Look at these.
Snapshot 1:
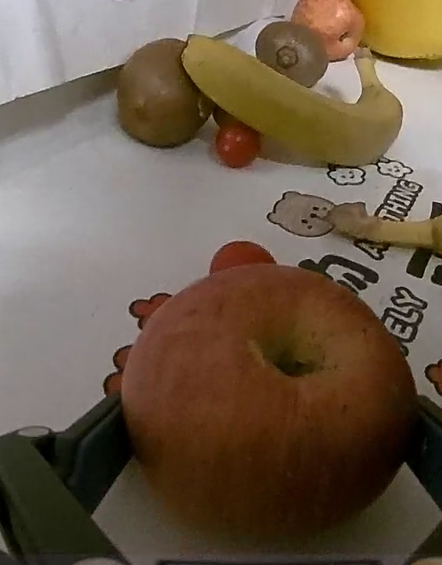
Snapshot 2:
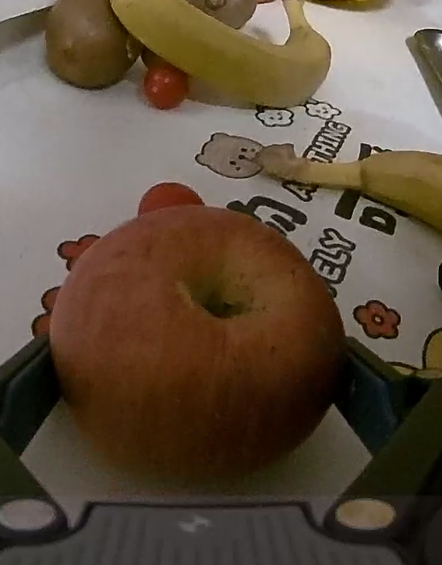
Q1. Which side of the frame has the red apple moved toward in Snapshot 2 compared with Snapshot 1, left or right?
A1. Left

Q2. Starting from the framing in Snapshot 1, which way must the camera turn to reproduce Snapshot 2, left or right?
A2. Right

